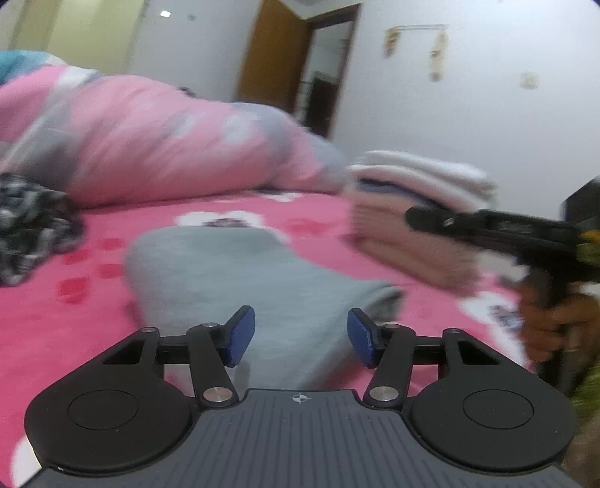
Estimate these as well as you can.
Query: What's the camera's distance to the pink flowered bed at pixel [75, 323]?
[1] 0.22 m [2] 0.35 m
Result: 1
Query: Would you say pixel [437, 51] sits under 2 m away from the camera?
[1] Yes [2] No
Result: 1
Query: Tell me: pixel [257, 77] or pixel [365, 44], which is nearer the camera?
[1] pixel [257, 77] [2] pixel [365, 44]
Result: 2
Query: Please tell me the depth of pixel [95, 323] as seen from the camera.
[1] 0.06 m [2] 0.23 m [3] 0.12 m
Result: 2
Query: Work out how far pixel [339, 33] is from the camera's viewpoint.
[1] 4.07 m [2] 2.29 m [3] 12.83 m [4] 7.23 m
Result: 2
